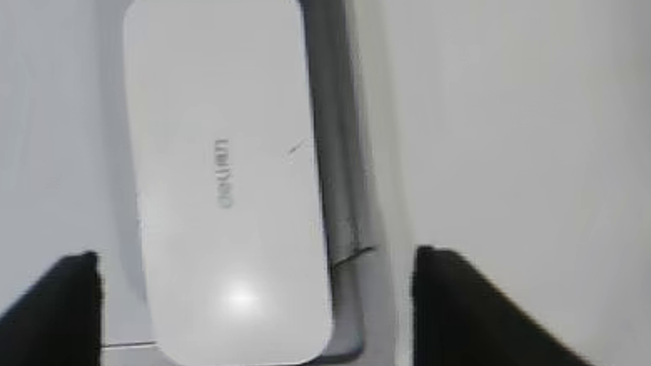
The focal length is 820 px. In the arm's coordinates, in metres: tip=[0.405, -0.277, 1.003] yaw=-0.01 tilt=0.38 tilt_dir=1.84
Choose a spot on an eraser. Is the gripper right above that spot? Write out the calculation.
Eraser: at (222, 171)
Spot straight below the gripper: (290, 181)
Error right in the picture ≈ -0.023 m
Error up in the picture ≈ 0.003 m
Picture right, in the arm's axes = (cos(yaw), sin(yaw)) = (cos(-0.01), sin(-0.01)) = (1.000, -0.010)
Picture up, in the arm's axes = (-sin(yaw), cos(yaw)) = (0.010, 1.000)
Move = error right × picture right + error up × picture up = -0.023 × (1.000, -0.010) + 0.003 × (0.010, 1.000) = (-0.023, 0.003) m
New position = tip + move = (0.405, -0.277) + (-0.023, 0.003) = (0.382, -0.274) m
Length of the move = √((-0.023)² + 0.003²) = 0.023 m
Lined up (within 0.02 m)? 0.023 ≥ 0.02, so no
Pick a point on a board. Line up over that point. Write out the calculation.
Board: at (556, 62)
Spot straight below the gripper: (290, 181)
Error right in the picture ≈ 0.096 m
Error up in the picture ≈ 0.040 m
Picture right, in the arm's axes = (cos(yaw), sin(yaw)) = (cos(-0.01), sin(-0.01)) = (1.000, -0.010)
Picture up, in the arm's axes = (-sin(yaw), cos(yaw)) = (0.010, 1.000)
Move = error right × picture right + error up × picture up = 0.096 × (1.000, -0.010) + 0.040 × (0.010, 1.000) = (0.096, 0.039) m
New position = tip + move = (0.405, -0.277) + (0.096, 0.039) = (0.501, -0.238) m
Length of the move = √(0.096² + 0.039²) = 0.104 m
Lined up to begin with (within 0.02 m)? 0.104 ≥ 0.02, so no
